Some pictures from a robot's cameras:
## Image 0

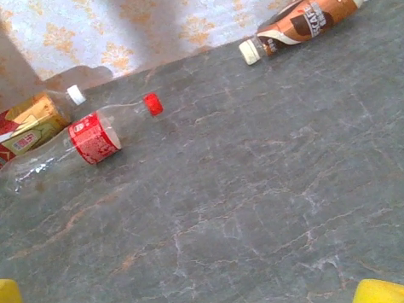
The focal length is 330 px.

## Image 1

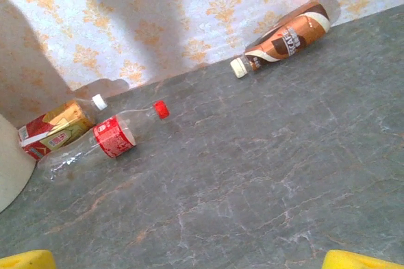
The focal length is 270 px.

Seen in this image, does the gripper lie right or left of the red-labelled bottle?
Right.
